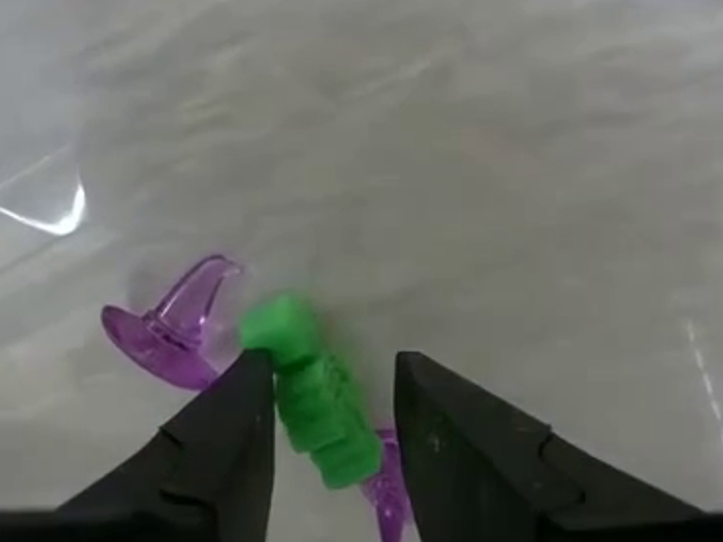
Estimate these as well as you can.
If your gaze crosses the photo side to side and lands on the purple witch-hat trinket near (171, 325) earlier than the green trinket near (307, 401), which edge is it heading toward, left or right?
right
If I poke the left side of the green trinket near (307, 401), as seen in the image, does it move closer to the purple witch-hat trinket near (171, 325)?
no
